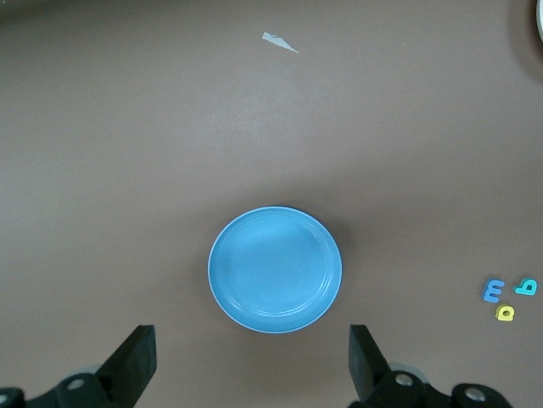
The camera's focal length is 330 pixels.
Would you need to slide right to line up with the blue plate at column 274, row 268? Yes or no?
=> yes
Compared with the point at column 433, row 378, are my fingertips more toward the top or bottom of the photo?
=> The fingertips are closer to the top edge than the point at column 433, row 378.
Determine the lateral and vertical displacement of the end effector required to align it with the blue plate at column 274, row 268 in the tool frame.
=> The gripper should go 1.0 cm to the right and 6.0 cm down.
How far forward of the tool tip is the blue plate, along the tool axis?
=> Estimated 33.6 cm.
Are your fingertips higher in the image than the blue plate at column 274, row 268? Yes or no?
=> No.
